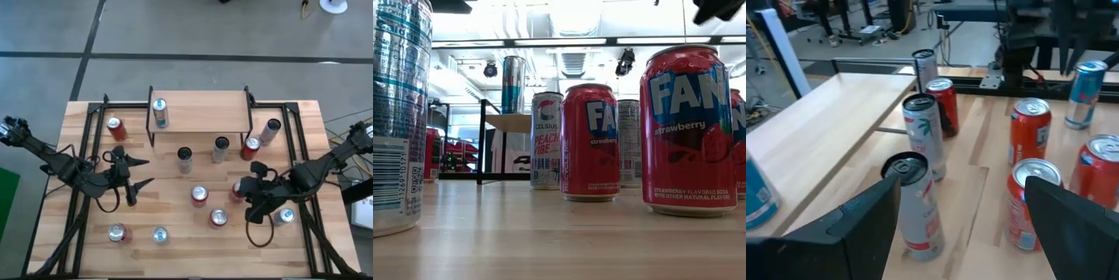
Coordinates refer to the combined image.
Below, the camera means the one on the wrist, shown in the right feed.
> What translation, sideways and vertical only, points the jaws at the red can at (1019, 208) in centimetres? Leave out the unit. Positive means right and down.
(8, 12)
> Give me the side offset to the slim silver can at (918, 206), measured from the fingertips. (in centimetres) Leave out the unit. Positive means right.
-3
> In the hand cam, gripper up or down to aim squarely at the slim silver can at (918, 206)?
down
> The slim silver can at (918, 206): how far in front of the fingers, along the direction the hand points in centimetres? Leave out the unit.
14
